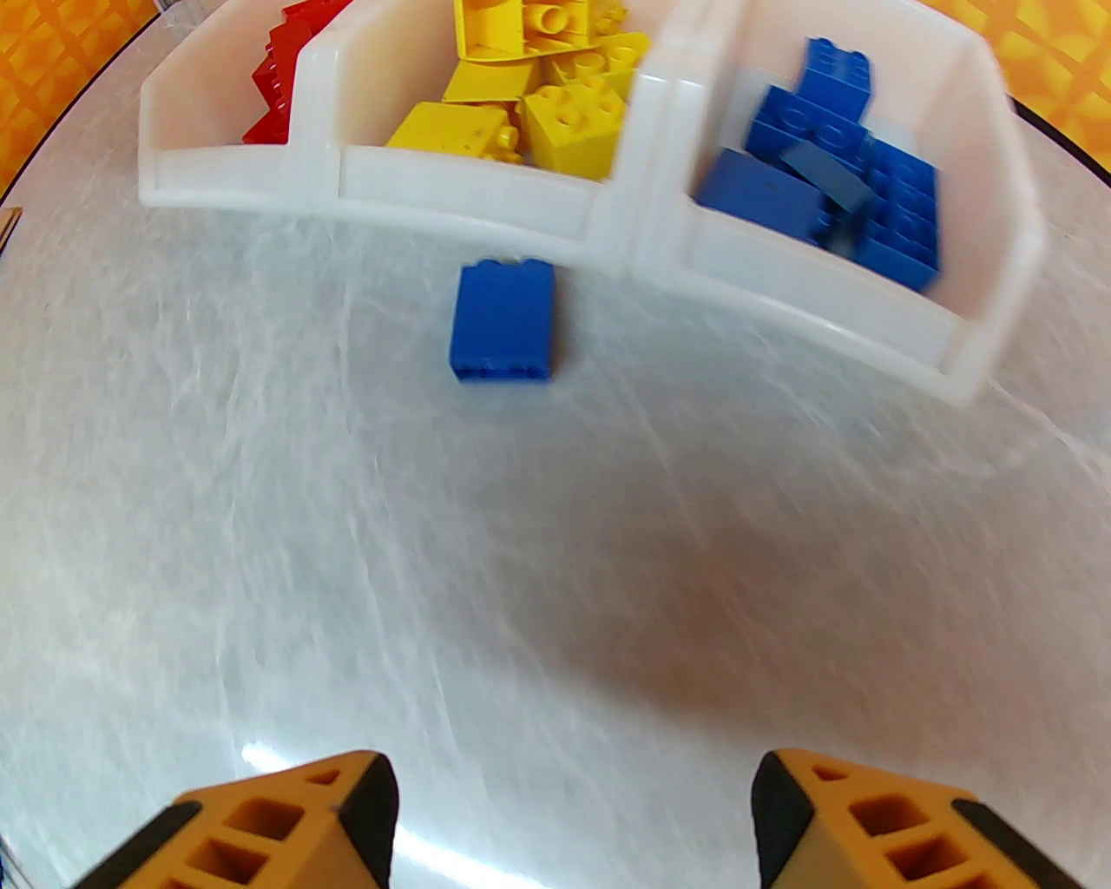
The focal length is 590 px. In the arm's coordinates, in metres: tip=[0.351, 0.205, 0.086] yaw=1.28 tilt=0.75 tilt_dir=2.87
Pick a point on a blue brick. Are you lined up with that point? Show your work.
Blue brick: pixel (785, 121)
Spot straight below the gripper: (573, 709)
Gap right in the picture ≈ 0.086 m
Gap up in the picture ≈ 0.206 m
Picture right, in the arm's axes = (cos(yaw), sin(yaw)) = (cos(1.28), sin(1.28)) = (0.287, 0.958)
Picture up, in the arm's axes = (-sin(yaw), cos(yaw)) = (-0.958, 0.287)
Move = gap right × picture right + gap up × picture up = 0.086 × (0.287, 0.958) + 0.206 × (-0.958, 0.287) = (-0.173, 0.142) m
New position = tip + move = (0.351, 0.205) + (-0.173, 0.142) = (0.178, 0.347) m
Length of the move = √((-0.173)² + 0.142²) = 0.224 m
Lined up (within 0.02 m)? 0.224 ≥ 0.02, so no
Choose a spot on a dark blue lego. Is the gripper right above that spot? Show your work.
Dark blue lego: pixel (507, 300)
Spot straight below the gripper: (573, 709)
Gap right in the picture ≈ -0.020 m
Gap up in the picture ≈ 0.127 m
Picture right, in the arm's axes = (cos(yaw), sin(yaw)) = (cos(1.28), sin(1.28)) = (0.287, 0.958)
Picture up, in the arm's axes = (-sin(yaw), cos(yaw)) = (-0.958, 0.287)
Move = gap right × picture right + gap up × picture up = -0.020 × (0.287, 0.958) + 0.127 × (-0.958, 0.287) = (-0.127, 0.017) m
New position = tip + move = (0.351, 0.205) + (-0.127, 0.017) = (0.224, 0.222) m
Length of the move = √((-0.127)² + 0.017²) = 0.128 m
Lined up (within 0.02 m)? 0.128 ≥ 0.02, so no
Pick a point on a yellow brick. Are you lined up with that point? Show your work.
Yellow brick: pixel (469, 131)
Spot straight below the gripper: (573, 709)
Gap right in the picture ≈ -0.035 m
Gap up in the picture ≈ 0.190 m
Picture right, in the arm's axes = (cos(yaw), sin(yaw)) = (cos(1.28), sin(1.28)) = (0.287, 0.958)
Picture up, in the arm's axes = (-sin(yaw), cos(yaw)) = (-0.958, 0.287)
Move = gap right × picture right + gap up × picture up = -0.035 × (0.287, 0.958) + 0.190 × (-0.958, 0.287) = (-0.192, 0.021) m
New position = tip + move = (0.351, 0.205) + (-0.192, 0.021) = (0.159, 0.226) m
Length of the move = √((-0.192)² + 0.021²) = 0.193 m
Lined up (within 0.02 m)? 0.193 ≥ 0.02, so no
